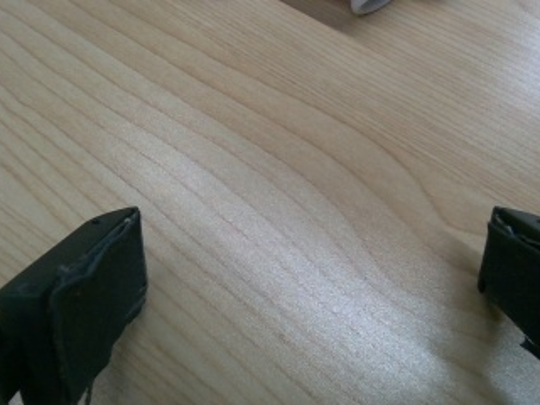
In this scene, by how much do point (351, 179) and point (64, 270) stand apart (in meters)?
0.081

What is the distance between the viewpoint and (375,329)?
0.306ft

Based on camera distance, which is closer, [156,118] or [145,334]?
[145,334]

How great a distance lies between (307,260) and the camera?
102 millimetres

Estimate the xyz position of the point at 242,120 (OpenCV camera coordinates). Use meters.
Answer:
(-0.009, -0.028, 0.125)

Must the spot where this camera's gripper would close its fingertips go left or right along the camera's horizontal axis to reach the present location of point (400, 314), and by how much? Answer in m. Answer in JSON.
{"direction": "right", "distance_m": 0.022}

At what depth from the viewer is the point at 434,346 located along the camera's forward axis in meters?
0.091

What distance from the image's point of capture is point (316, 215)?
0.355ft

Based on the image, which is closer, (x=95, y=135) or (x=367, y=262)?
(x=367, y=262)

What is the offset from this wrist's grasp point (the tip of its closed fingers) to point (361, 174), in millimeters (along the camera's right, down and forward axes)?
(17, -15, 2)

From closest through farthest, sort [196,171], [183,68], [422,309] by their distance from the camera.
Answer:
[422,309], [196,171], [183,68]

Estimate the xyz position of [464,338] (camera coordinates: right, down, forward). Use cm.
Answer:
(5.0, 3.5, 9.1)

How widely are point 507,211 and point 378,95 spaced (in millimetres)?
65

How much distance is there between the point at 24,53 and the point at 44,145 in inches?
1.92

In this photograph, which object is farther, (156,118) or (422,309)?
(156,118)

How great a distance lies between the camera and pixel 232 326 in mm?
95

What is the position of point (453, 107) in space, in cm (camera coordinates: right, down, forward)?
(6.4, -3.3, 12.5)

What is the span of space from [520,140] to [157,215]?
0.390ft

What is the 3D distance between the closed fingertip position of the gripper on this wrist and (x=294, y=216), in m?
0.006

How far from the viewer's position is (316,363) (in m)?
0.090

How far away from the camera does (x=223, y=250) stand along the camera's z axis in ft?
0.343

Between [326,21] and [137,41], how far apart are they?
76 mm

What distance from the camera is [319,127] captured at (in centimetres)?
12.3

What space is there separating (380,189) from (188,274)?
6.2cm

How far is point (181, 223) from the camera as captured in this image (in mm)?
109

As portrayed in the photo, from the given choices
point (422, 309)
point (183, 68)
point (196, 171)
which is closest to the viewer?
point (422, 309)

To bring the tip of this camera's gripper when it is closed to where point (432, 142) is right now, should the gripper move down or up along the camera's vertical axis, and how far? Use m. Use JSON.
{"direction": "up", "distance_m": 0.026}
